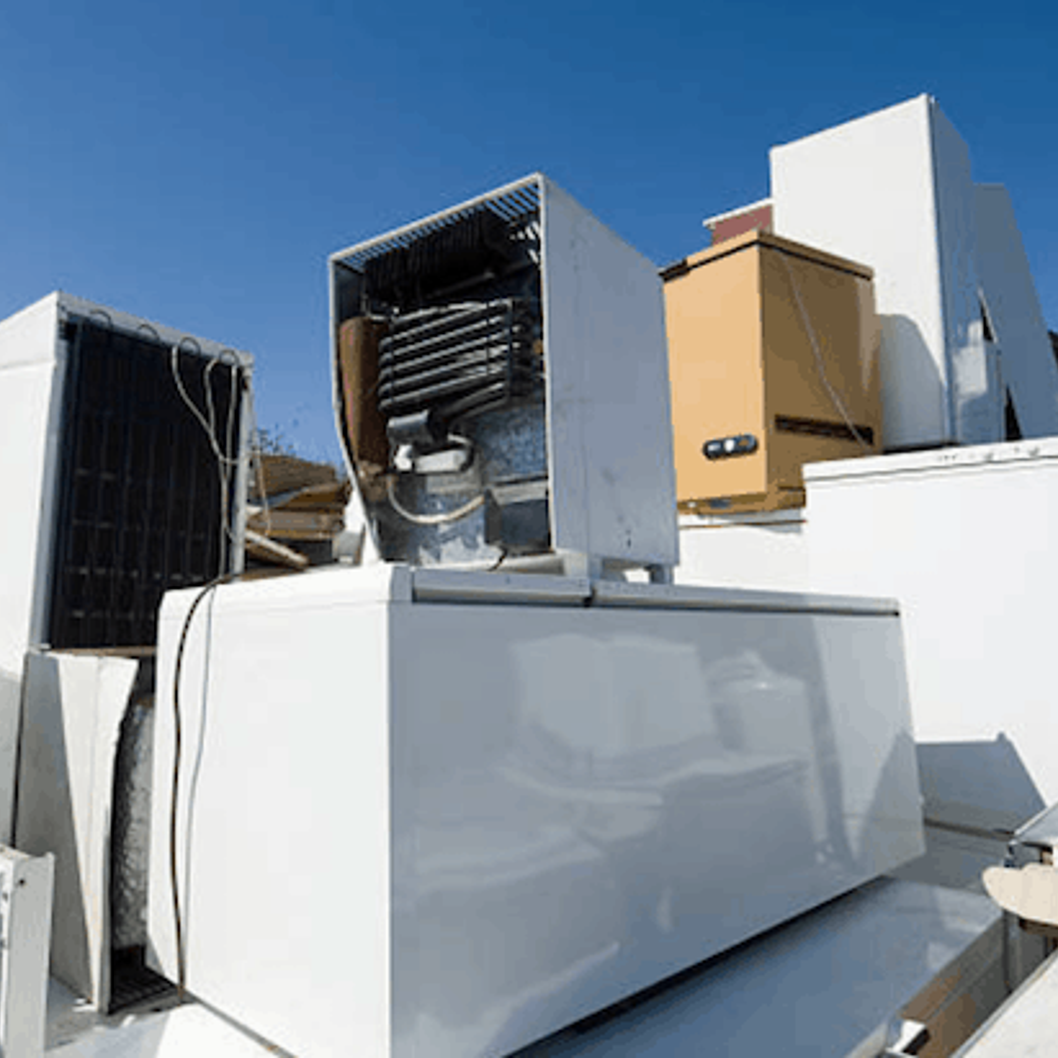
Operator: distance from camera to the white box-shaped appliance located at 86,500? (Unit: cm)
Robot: 262.7
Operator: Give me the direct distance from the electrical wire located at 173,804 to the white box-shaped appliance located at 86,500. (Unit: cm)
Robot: 105.0
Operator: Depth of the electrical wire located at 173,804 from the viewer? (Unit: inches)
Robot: 73.7
